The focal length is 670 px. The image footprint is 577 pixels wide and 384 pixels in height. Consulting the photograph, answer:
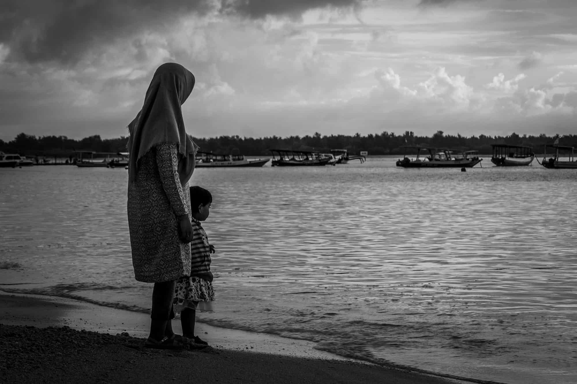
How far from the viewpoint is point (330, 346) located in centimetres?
615

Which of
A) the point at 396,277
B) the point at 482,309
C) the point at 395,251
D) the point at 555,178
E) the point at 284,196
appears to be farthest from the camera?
the point at 555,178

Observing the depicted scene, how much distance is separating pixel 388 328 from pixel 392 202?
23.8 m

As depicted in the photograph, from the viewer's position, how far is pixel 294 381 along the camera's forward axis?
14.9ft

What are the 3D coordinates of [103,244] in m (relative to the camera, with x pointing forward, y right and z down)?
(14.24, -3.96, 1.13)

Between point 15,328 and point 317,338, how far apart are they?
8.93 feet

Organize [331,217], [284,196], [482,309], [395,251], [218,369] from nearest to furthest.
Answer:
[218,369] → [482,309] → [395,251] → [331,217] → [284,196]

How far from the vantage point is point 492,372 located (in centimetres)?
535

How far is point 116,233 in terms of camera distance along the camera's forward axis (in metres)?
16.6

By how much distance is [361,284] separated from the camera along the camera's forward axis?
940cm

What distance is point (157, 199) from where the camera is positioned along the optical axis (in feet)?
15.5

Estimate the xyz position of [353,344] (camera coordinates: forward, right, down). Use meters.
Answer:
(6.26, 0.61, 1.43)

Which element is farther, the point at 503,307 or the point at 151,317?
the point at 503,307

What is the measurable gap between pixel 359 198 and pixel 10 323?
2818 cm

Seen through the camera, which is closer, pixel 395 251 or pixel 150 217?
pixel 150 217

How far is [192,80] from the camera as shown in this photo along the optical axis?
5004 mm

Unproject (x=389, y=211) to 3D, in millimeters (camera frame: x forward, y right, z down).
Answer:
(24203, 3677, 722)

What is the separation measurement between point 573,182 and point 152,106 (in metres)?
58.5

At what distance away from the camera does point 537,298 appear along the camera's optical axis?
331 inches

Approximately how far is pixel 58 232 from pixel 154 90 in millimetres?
13073

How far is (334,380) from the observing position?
15.3ft

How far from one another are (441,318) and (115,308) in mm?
3667

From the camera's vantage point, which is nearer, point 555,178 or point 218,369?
point 218,369
